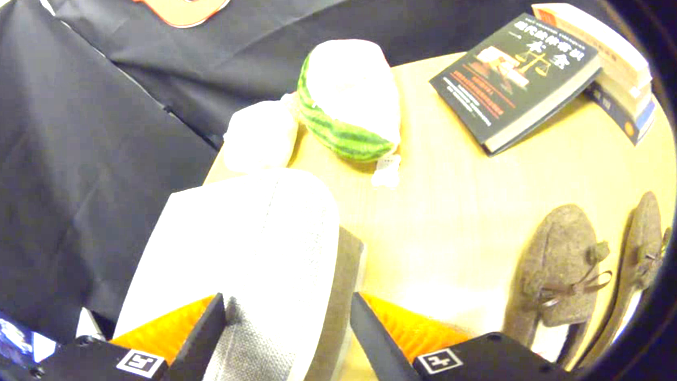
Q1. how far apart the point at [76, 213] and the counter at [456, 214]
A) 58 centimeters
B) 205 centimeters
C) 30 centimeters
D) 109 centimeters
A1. D

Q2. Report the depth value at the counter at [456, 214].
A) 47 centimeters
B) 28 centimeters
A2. B

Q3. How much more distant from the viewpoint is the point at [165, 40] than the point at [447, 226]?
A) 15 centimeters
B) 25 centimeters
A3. B

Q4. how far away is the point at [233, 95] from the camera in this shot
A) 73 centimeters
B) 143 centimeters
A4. A

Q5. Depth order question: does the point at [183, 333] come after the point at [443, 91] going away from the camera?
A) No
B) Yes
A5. A

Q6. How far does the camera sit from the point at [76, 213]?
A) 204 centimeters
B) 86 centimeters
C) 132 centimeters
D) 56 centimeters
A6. D

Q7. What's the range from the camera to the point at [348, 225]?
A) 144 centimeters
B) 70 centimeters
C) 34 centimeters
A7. C

